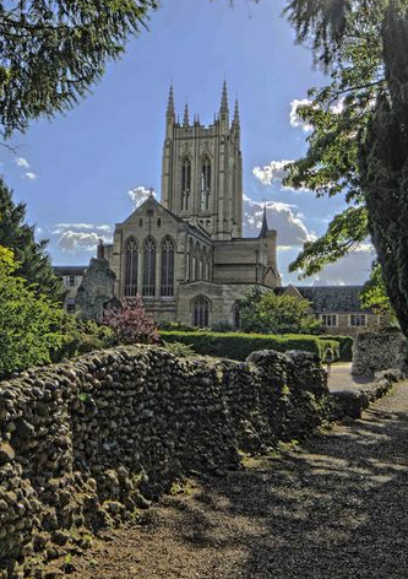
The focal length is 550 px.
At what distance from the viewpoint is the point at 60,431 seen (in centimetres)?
612

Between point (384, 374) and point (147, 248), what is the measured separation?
4753 centimetres

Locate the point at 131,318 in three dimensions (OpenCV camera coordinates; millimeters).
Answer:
(-3334, 1309, 25415)

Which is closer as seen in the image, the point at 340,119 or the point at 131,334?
the point at 340,119

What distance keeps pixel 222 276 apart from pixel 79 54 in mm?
71472

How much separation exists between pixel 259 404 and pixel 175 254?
5571 centimetres

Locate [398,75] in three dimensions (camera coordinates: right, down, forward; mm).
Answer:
(2882, -3174, 8233)

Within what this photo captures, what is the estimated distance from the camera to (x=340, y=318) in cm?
6362

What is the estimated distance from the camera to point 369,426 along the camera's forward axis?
14.1 metres

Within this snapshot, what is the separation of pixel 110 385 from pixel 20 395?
167cm

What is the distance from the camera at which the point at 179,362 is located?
901cm

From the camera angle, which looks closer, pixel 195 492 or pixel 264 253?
pixel 195 492

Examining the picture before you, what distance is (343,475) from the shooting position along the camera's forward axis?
9.04 meters

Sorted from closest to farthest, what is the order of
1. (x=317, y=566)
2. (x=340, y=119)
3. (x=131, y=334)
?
(x=317, y=566) → (x=340, y=119) → (x=131, y=334)

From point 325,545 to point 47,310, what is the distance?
41.7 ft

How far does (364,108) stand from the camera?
11.9 m

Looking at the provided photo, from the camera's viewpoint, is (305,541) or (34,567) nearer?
(34,567)

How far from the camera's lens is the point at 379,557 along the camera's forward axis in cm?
557

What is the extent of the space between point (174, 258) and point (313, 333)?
24.9 meters

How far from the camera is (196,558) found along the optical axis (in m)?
5.48

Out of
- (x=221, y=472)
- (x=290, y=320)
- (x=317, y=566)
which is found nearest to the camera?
(x=317, y=566)

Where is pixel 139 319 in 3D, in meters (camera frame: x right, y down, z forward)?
(-3.01, 1.37, 25.55)

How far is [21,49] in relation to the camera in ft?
18.5
